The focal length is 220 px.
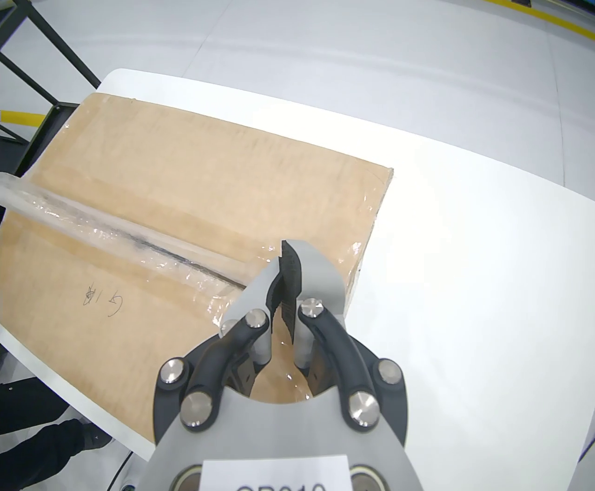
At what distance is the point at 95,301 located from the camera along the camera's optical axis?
0.157 m

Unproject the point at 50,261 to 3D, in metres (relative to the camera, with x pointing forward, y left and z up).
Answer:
(0.166, 0.192, -0.015)

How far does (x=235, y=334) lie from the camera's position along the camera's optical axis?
77 millimetres

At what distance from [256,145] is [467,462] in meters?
0.424

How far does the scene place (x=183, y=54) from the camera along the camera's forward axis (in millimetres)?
1234

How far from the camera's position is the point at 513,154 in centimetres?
94.9

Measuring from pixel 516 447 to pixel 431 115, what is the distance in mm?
1236

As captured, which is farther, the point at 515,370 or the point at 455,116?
the point at 455,116

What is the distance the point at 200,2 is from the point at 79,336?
2.114 metres

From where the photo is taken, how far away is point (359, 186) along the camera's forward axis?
160 mm

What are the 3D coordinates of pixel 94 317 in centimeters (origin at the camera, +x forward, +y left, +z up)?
(15.5, 14.3, -5.4)

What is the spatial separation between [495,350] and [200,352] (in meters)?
0.361

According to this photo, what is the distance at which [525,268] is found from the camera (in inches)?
11.22

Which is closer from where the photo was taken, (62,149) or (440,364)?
(62,149)

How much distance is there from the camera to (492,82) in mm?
1042

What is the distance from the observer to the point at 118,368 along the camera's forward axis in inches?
5.80

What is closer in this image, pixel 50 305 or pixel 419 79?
pixel 50 305

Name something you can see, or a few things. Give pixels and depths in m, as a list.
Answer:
- strip (116, 232): 0.164 m
